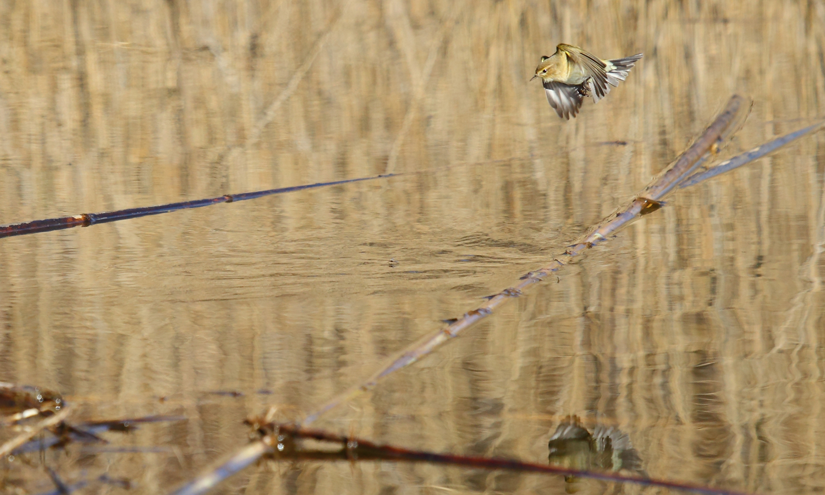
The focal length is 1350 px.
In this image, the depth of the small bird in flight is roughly 125 centimeters.
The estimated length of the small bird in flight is 10 centimeters.
